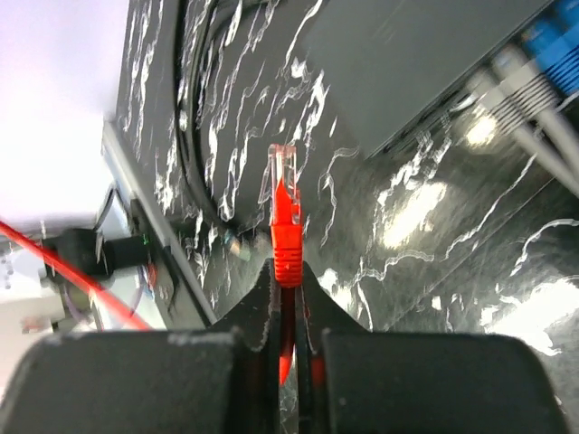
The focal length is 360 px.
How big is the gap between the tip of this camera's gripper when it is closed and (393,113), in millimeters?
112

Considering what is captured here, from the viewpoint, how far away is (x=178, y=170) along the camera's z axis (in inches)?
18.87

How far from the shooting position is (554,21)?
0.148 meters

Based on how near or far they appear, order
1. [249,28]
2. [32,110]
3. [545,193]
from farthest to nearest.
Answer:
1. [32,110]
2. [249,28]
3. [545,193]

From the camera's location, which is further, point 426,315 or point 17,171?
point 17,171

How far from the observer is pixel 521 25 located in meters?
0.151

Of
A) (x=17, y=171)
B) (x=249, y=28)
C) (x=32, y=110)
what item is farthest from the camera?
(x=17, y=171)

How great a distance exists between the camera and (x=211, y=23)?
0.373m

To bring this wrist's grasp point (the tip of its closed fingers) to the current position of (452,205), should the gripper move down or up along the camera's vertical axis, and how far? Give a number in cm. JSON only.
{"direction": "up", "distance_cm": 2.8}

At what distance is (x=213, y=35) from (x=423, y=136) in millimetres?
269

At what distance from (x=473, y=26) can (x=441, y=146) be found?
64 millimetres

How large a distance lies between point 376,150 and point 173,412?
0.202m

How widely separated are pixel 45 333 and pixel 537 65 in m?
2.666

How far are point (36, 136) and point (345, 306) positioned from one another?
682 mm

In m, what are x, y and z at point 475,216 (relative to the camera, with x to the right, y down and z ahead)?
(0.103, -0.002, 0.199)

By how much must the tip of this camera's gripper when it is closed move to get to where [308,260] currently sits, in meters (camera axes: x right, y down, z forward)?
(0.015, 0.015, 0.158)

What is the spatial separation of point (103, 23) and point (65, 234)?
35.6 cm

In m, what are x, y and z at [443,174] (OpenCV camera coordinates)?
(0.089, -0.027, 0.209)

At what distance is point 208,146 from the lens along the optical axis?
1.351 ft

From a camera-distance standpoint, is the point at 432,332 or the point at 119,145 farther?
the point at 119,145

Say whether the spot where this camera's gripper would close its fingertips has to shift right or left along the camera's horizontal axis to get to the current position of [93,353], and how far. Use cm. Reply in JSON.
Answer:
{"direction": "left", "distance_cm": 1.7}

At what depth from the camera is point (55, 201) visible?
2.580ft

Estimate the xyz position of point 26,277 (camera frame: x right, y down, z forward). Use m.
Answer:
(-0.334, 0.071, 0.439)

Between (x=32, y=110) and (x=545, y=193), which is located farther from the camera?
(x=32, y=110)

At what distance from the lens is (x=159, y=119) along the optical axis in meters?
0.504

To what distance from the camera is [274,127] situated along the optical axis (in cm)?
31.8

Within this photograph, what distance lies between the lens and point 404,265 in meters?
0.237
